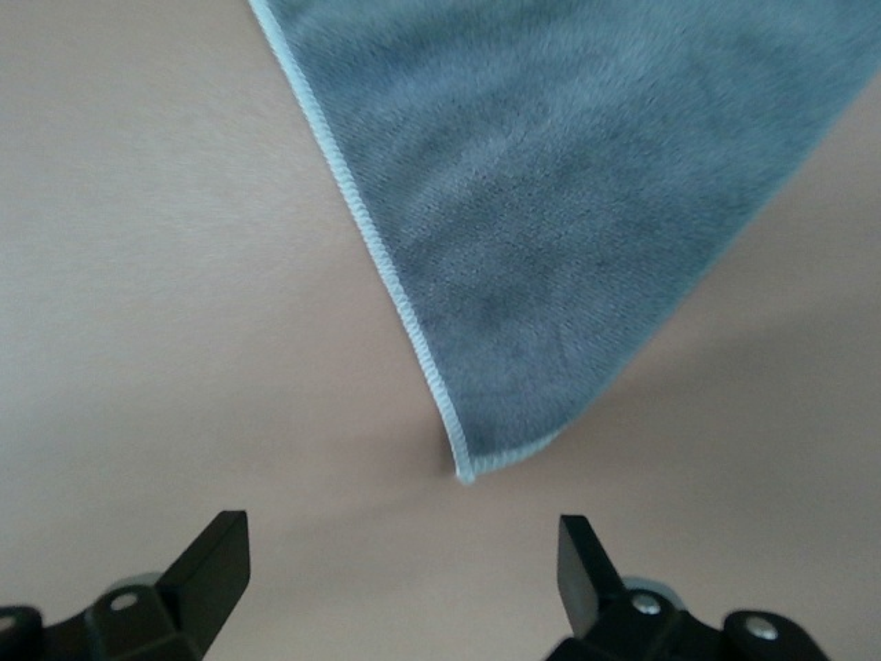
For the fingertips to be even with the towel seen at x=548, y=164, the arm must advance 4.7 cm.
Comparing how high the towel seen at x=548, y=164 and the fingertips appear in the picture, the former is higher.
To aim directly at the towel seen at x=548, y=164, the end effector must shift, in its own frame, up.
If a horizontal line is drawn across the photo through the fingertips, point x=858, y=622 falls below it.
